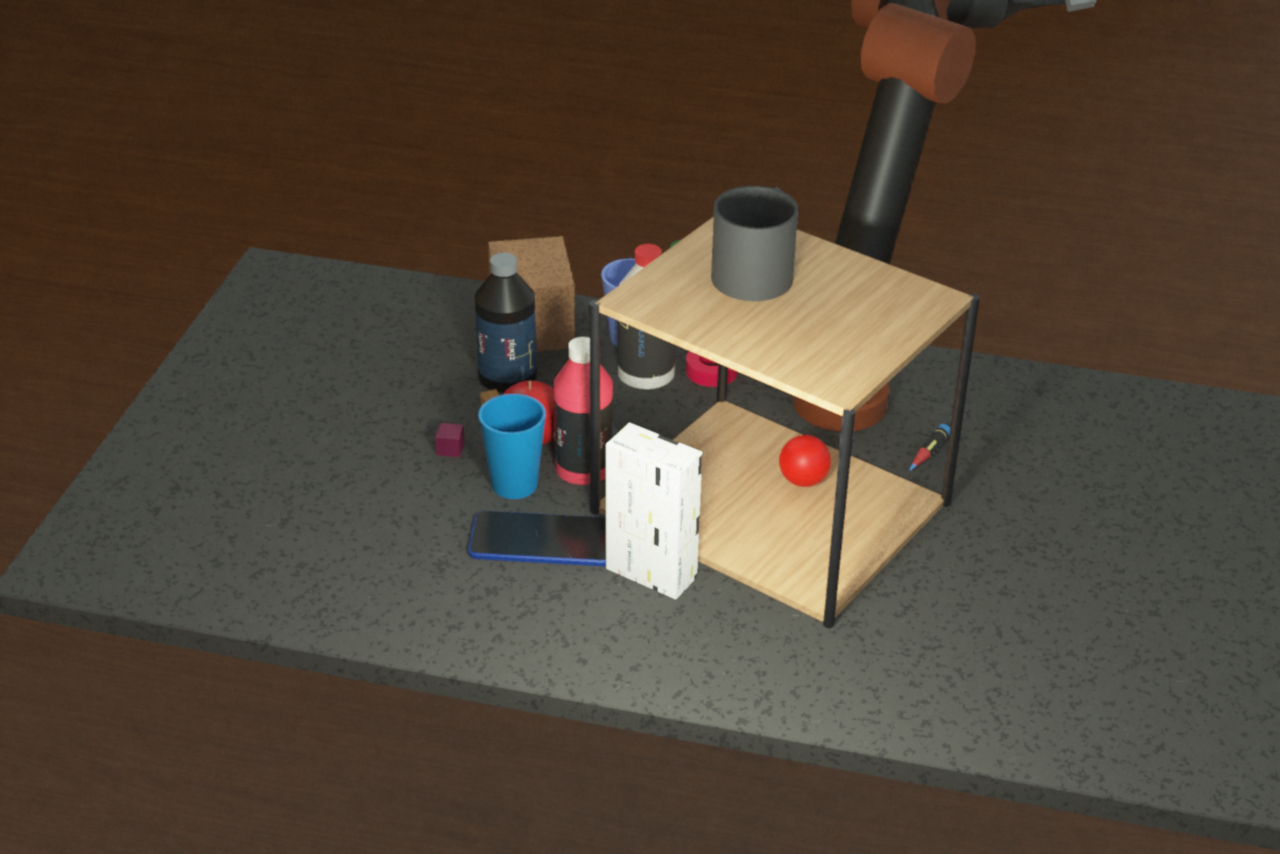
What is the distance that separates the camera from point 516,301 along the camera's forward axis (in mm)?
2228

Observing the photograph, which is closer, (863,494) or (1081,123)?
(863,494)

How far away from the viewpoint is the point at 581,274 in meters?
4.032

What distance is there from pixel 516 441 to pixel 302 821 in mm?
1026

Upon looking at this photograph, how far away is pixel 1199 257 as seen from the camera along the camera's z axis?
4113mm

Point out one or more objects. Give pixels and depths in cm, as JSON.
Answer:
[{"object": "bottle", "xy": [505, 327], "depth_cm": 223.7}, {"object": "box", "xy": [653, 510], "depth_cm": 196.1}]

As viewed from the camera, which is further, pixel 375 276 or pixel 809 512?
pixel 375 276

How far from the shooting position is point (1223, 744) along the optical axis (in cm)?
186.1

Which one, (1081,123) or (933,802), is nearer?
(933,802)

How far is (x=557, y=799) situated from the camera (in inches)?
114.14

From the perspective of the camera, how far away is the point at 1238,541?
209.7cm

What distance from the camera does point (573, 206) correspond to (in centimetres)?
424.6

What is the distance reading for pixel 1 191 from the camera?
426.7 cm

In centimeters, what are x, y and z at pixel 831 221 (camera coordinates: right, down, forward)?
(41.1, -44.1, 421.0)

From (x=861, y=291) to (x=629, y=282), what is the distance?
0.235 meters

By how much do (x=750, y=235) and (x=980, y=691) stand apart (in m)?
0.499

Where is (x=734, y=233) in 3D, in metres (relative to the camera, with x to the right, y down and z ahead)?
(0.093, -0.190, 1.926)

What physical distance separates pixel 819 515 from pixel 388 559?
1.516ft
